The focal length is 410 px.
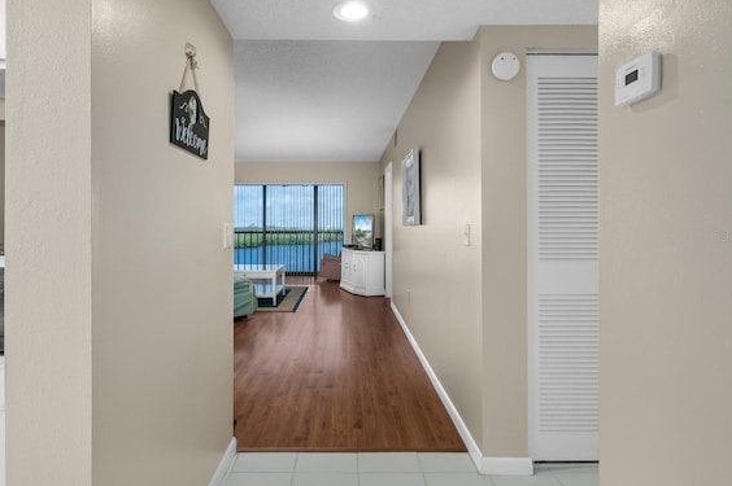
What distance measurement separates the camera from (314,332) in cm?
454

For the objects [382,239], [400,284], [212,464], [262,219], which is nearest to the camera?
[212,464]

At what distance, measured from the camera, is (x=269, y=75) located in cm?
354

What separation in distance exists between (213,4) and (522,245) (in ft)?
6.03

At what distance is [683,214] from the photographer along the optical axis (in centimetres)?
95

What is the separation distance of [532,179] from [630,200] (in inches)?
39.2

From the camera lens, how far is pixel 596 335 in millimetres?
2139

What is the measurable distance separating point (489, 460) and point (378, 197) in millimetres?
6598

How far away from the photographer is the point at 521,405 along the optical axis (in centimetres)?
210

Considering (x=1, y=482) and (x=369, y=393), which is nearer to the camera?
(x=1, y=482)

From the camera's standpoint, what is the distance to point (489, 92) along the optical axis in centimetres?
204

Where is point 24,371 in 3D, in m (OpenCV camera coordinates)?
(-0.82, 0.31, 0.96)

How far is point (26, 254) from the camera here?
3.12ft

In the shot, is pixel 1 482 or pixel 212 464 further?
pixel 212 464

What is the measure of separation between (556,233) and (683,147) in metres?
1.20

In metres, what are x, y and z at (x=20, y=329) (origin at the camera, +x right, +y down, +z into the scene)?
(-0.83, 0.21, 0.96)

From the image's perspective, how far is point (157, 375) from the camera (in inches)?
50.6

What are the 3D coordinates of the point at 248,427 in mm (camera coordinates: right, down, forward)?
(-705, 1100, 2444)

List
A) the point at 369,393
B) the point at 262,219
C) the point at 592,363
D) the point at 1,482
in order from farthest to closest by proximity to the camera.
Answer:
the point at 262,219, the point at 369,393, the point at 592,363, the point at 1,482

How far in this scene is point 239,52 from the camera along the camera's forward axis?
3050 millimetres

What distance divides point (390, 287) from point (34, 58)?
19.3 feet

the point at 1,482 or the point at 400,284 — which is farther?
the point at 400,284

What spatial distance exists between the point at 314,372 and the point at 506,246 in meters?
1.97
